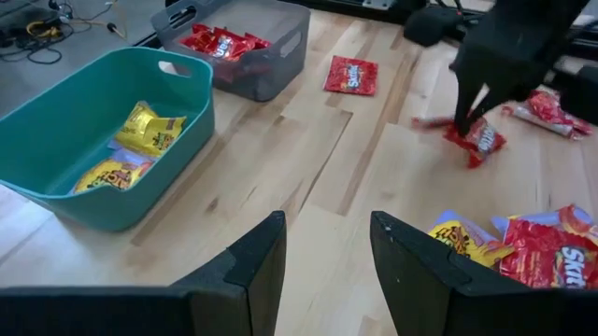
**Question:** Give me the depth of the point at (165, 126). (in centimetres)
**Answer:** 35.2 cm

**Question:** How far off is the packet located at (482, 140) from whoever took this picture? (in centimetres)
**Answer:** 35.3 cm

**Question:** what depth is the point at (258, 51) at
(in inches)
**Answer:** 14.1 in

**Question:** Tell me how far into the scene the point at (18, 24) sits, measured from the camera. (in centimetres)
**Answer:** 243.4 cm

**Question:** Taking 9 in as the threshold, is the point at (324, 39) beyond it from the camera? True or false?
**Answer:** true

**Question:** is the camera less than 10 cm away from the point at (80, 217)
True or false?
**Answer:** false

